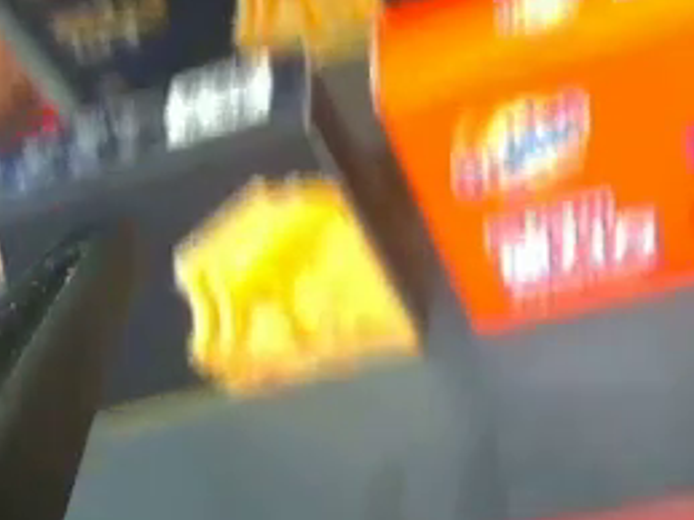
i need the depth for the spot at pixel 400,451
27.6 centimeters
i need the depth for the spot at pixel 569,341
27.9 centimeters
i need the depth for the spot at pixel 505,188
24.8 centimeters
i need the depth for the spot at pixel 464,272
27.4 centimeters
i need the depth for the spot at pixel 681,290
27.5 centimeters
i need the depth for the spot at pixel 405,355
29.9 centimeters
